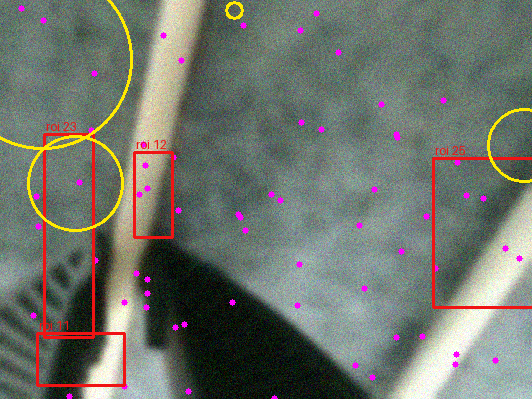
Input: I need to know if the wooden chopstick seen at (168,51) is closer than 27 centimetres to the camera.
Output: yes
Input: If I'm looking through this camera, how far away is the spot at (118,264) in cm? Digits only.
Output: 13.8
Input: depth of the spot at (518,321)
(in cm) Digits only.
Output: 13.7
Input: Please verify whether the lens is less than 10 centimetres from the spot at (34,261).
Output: no
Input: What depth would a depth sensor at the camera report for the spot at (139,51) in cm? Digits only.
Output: 12.7
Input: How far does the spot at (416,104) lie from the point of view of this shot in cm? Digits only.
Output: 12.5
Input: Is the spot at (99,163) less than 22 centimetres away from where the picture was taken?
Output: yes
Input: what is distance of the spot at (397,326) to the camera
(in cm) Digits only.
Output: 14.3
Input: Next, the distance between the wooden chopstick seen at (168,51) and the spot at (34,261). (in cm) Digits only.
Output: 5.6
